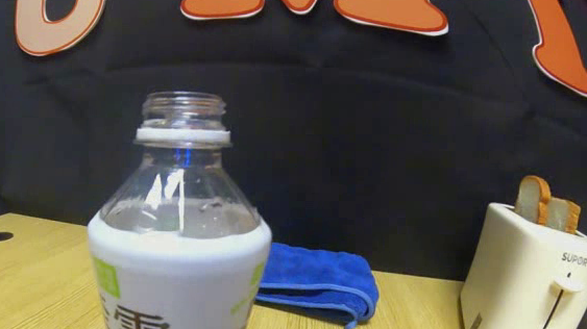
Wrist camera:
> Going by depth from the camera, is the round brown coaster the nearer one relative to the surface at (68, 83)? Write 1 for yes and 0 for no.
I can't spot any round brown coaster.
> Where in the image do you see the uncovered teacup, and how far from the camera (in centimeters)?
No uncovered teacup in view, so I can't say.
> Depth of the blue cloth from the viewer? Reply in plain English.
The blue cloth sits about 37.0 centimetres away.
